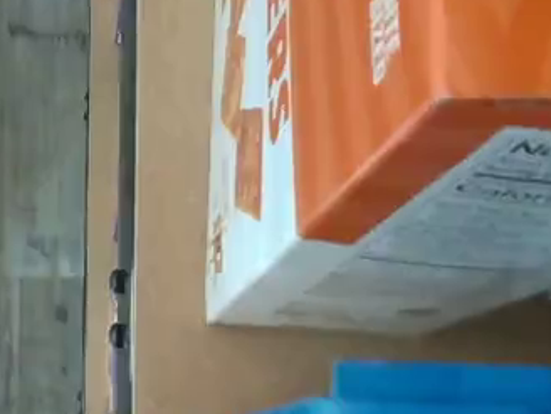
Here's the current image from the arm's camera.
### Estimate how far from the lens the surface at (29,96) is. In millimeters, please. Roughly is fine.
~1075 millimeters

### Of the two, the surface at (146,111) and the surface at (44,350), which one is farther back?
The surface at (44,350)

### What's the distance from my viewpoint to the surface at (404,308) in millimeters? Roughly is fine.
~280 millimeters

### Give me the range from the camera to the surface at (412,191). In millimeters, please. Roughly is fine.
~166 millimeters

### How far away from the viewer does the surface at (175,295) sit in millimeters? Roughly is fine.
~327 millimeters

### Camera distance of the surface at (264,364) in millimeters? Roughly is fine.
~327 millimeters

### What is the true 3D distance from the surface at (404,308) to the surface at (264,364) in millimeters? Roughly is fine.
~65 millimeters

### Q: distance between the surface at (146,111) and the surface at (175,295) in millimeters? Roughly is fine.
~63 millimeters

